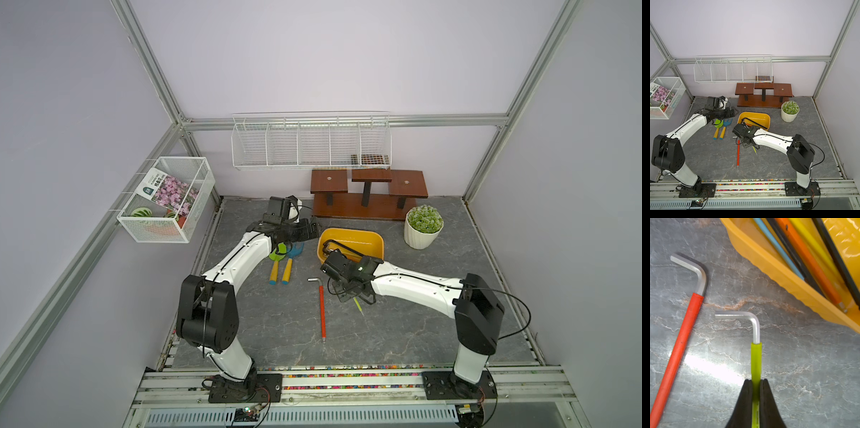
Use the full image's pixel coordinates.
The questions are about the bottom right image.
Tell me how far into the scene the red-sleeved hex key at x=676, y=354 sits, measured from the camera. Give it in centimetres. 15 centimetres.
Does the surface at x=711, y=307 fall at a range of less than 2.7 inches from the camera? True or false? False
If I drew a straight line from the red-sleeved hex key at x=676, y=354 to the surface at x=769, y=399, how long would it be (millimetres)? It comes to 135 millimetres.
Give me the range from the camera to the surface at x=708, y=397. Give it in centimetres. Close to 17 centimetres.
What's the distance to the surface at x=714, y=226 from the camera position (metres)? 0.16 metres from the camera.
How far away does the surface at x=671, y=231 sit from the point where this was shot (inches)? Estimated at 6 inches.
